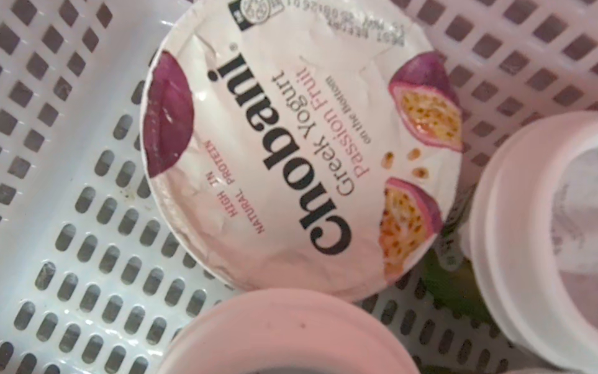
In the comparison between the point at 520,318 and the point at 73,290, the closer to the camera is the point at 520,318.
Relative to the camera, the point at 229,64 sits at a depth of 127 mm.
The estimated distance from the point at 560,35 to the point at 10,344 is 214 mm.
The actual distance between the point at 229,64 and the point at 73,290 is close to 106 mm.
